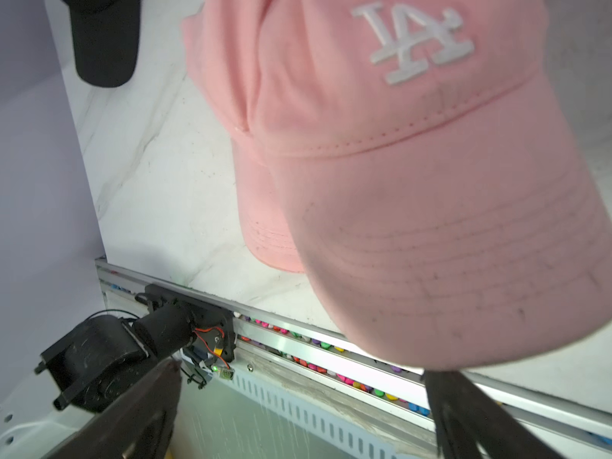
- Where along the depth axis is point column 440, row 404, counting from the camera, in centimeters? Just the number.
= 8.7
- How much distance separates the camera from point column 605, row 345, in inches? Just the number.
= 6.3
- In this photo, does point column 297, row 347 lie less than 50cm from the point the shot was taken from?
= yes
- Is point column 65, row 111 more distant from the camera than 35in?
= no
